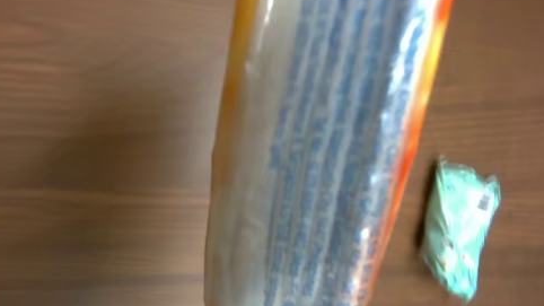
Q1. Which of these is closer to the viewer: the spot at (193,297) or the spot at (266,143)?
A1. spot at (266,143)

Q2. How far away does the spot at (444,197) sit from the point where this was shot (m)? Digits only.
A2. 0.344

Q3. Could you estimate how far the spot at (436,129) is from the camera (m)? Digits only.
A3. 0.366

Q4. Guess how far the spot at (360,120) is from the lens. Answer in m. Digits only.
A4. 0.072

